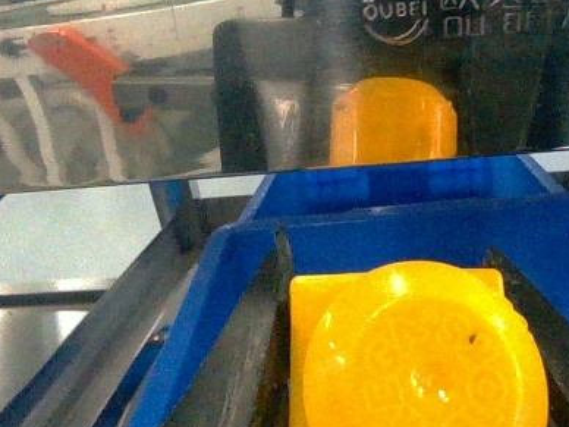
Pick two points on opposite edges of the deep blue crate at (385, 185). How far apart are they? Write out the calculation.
Real span ≈ 33.8 cm
Edge pixels: (252, 198), (546, 171)
Apparent span = √((546 − 252)² + (198 − 171)²) = 295 px
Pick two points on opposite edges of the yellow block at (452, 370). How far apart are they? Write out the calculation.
Real span ≈ 3.1 cm
Edge pixels: (291, 370), (543, 370)
Apparent span = 543 − 291 = 252 px
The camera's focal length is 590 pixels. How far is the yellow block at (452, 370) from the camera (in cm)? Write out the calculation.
Distance from the camera = focal length × real span / apparent span = 590 × 3.1 / 252 = 7.3 cm
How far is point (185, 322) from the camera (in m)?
0.401
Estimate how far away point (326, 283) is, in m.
0.083
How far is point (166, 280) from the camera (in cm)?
86.2
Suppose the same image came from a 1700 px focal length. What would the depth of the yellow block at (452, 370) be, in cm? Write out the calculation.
Distance from the camera = focal length × real span / apparent span = 1700 × 3.1 / 252 = 20.9 cm
